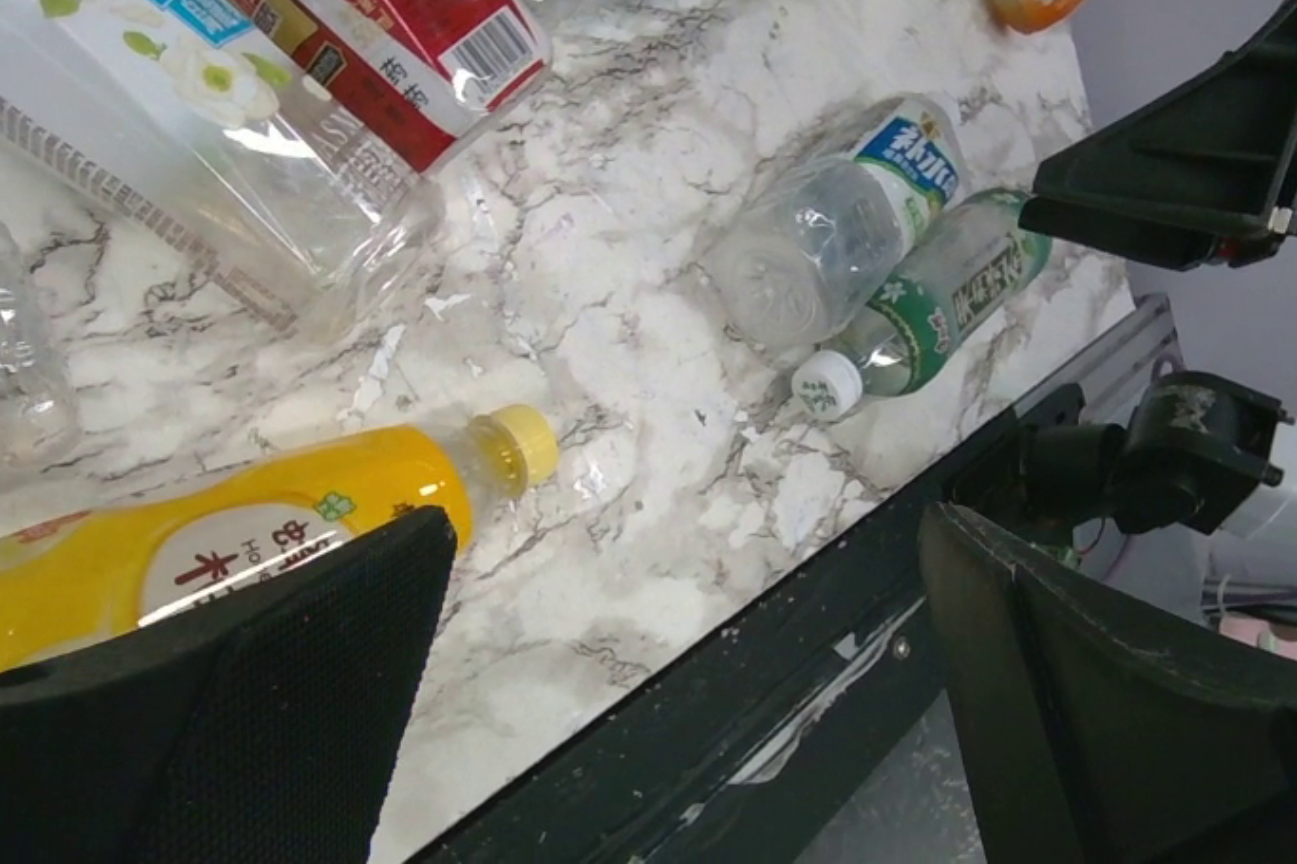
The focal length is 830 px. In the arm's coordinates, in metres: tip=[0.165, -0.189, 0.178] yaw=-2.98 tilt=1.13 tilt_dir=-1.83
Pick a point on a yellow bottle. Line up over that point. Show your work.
Yellow bottle: pixel (103, 570)
Spot straight below the gripper: (359, 510)
Gap right in the image ≈ -0.075 m
Gap up in the image ≈ -0.012 m
Image right, in the arm's axes = (cos(yaw), sin(yaw)) = (cos(-2.98), sin(-2.98)) = (-0.987, -0.161)
Image up, in the arm's axes = (-sin(yaw), cos(yaw)) = (0.161, -0.987)
Move = gap right * image right + gap up * image up = -0.075 * (-0.987, -0.161) + (-0.012) * (0.161, -0.987) = (0.072, 0.024) m
New position = tip + move = (0.165, -0.189) + (0.072, 0.024) = (0.237, -0.165) m
Distance to move = sqrt(0.072^2 + 0.024^2) = 0.076 m
Lined up already (within 0.02 m)? 0.076 >= 0.02, so no
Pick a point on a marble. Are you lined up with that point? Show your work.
Marble: pixel (557, 312)
Spot straight below the gripper: (359, 510)
Gap right in the image ≈ 0.076 m
Gap up in the image ≈ 0.079 m
Image right, in the arm's axes = (cos(yaw), sin(yaw)) = (cos(-2.98), sin(-2.98)) = (-0.987, -0.161)
Image up, in the arm's axes = (-sin(yaw), cos(yaw)) = (0.161, -0.987)
Move = gap right * image right + gap up * image up = 0.076 * (-0.987, -0.161) + 0.079 * (0.161, -0.987) = (-0.062, -0.090) m
New position = tip + move = (0.165, -0.189) + (-0.062, -0.090) = (0.103, -0.279) m
Distance to move = sqrt((-0.062)^2 + (-0.090)^2) = 0.109 m
Lined up (within 0.02 m)? 0.109 >= 0.02, so no
